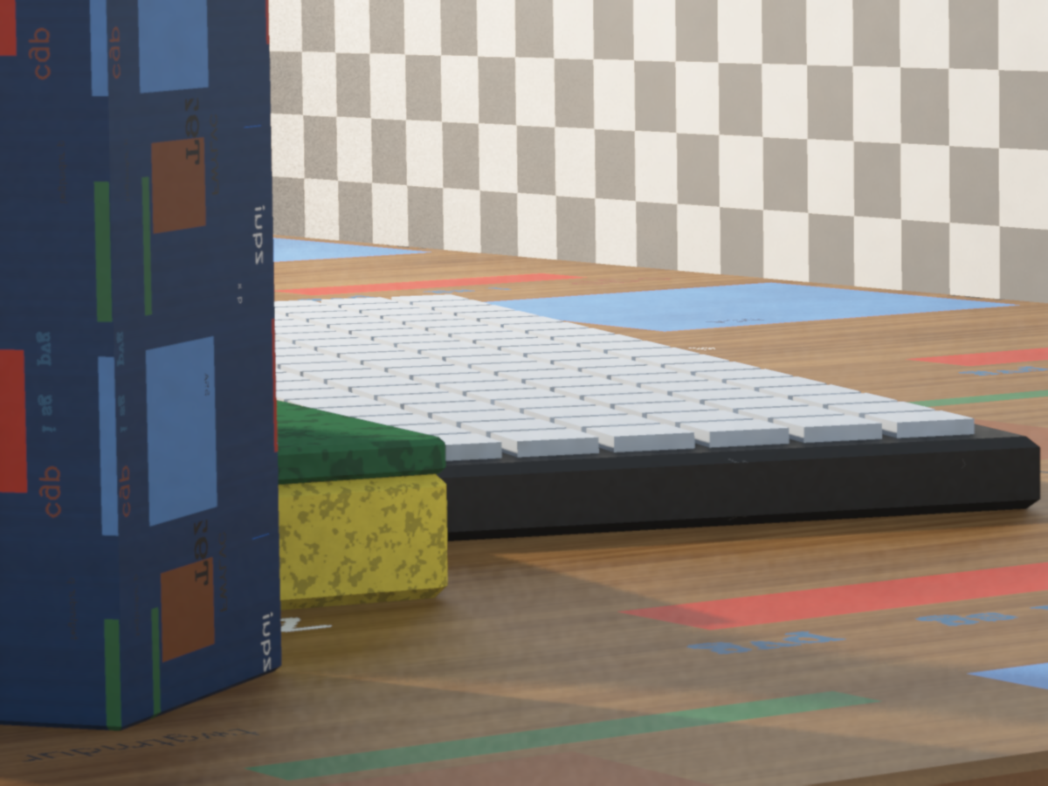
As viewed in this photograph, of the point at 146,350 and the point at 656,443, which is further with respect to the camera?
the point at 656,443

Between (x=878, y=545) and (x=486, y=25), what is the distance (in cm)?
78.2

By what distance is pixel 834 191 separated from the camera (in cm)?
144.6

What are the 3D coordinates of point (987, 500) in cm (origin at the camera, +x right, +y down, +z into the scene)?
(8.8, 2.0, 88.2)

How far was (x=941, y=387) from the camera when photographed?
1.122 metres

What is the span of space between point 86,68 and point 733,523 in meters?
0.255

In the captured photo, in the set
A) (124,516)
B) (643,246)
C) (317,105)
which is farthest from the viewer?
(317,105)

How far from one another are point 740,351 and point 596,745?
1.944 ft

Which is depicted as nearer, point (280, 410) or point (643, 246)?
point (280, 410)

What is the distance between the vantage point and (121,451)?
0.650 m

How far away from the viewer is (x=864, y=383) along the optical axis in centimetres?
113.3

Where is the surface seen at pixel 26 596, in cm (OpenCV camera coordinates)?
(-7.0, 2.9, 65.5)

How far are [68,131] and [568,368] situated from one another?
1.227ft

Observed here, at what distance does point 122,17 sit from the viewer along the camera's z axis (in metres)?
0.647

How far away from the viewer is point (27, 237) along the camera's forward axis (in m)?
0.650

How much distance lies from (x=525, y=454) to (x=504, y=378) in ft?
0.396

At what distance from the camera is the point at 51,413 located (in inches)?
25.63

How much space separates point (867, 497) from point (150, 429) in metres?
0.246

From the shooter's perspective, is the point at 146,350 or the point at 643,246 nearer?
the point at 146,350

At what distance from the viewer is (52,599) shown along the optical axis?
654 millimetres

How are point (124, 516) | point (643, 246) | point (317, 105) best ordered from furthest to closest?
point (317, 105) → point (643, 246) → point (124, 516)

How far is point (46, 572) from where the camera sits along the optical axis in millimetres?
654

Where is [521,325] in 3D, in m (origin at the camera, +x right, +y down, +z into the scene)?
(-0.001, -0.016, 1.114)
